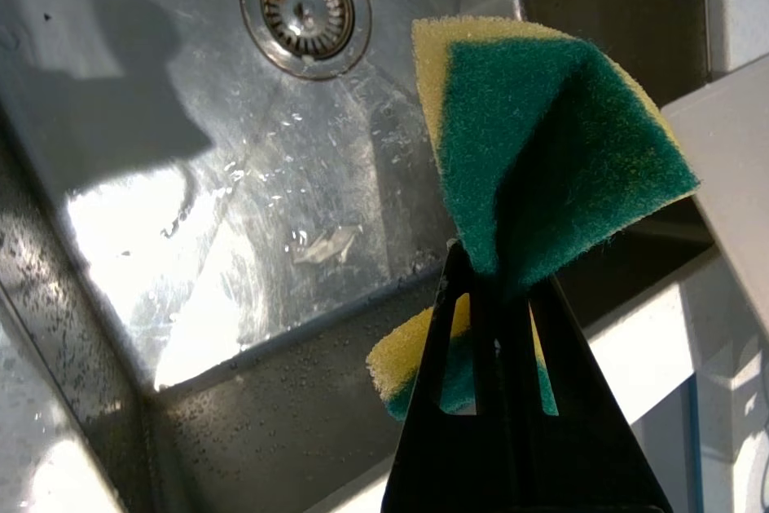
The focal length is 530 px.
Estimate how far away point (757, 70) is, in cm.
42.3
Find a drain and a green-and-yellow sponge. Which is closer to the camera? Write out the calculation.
Drain: pixel (306, 8), depth ≈ 45.5 cm
Green-and-yellow sponge: pixel (502, 122), depth ≈ 9.8 cm
Compare the depths: 9.8 < 45.5
Closer to the camera: green-and-yellow sponge
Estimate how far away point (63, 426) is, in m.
0.211
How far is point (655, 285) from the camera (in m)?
0.445
